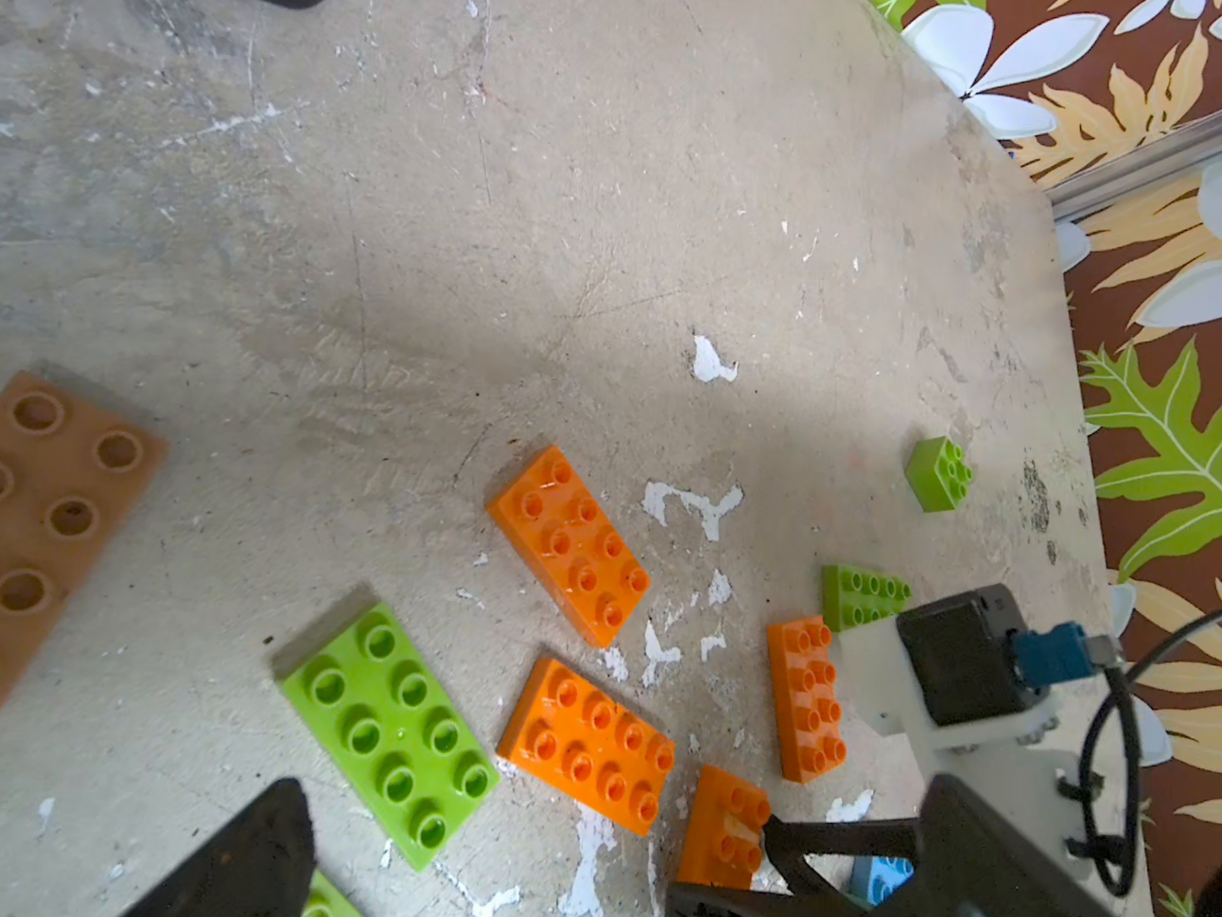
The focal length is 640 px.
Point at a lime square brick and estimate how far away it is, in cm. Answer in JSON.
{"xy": [361, 690], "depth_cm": 17.3}
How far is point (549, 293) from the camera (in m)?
0.25
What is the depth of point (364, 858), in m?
0.18
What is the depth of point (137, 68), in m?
0.17
